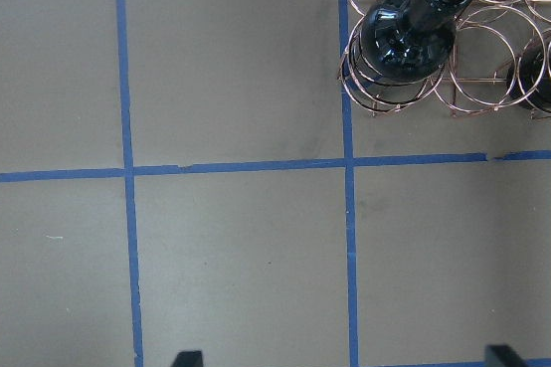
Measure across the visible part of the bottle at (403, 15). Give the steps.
Physical size: about 6.4 cm
Edges: (374, 4), (454, 36)
Size in pixels = sqrt((454 - 374)^2 + (36 - 4)^2) = 86 px
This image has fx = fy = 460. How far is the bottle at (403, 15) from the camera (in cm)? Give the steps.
Distance from the camera = focal length * physical size / size in pixels = 460 * 6.4 / 86 = 34.2 cm
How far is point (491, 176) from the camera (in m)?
0.514
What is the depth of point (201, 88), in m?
0.504
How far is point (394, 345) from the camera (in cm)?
52.4
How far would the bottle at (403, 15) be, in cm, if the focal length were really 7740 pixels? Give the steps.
Distance from the camera = focal length * physical size / size in pixels = 7740 * 6.4 / 86 = 576.0 cm
